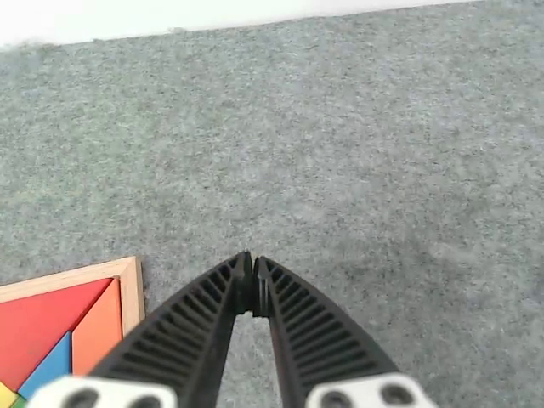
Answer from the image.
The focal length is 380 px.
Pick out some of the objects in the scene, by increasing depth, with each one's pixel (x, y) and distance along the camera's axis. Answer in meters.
1. blue puzzle block: [57, 363], 0.194 m
2. orange puzzle block: [99, 331], 0.202 m
3. wooden tangram puzzle: [53, 326], 0.204 m
4. red triangle block: [31, 326], 0.205 m

